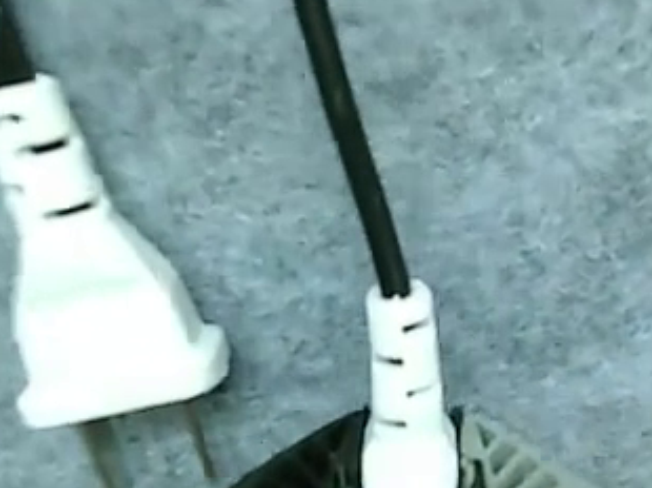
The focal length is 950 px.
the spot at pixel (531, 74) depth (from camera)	112 millimeters.
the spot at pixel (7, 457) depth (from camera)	138 millimeters.
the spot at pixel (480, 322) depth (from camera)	127 millimeters.
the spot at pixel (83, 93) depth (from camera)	116 millimeters.
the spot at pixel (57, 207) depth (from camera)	112 millimeters.
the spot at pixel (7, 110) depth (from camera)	109 millimeters.
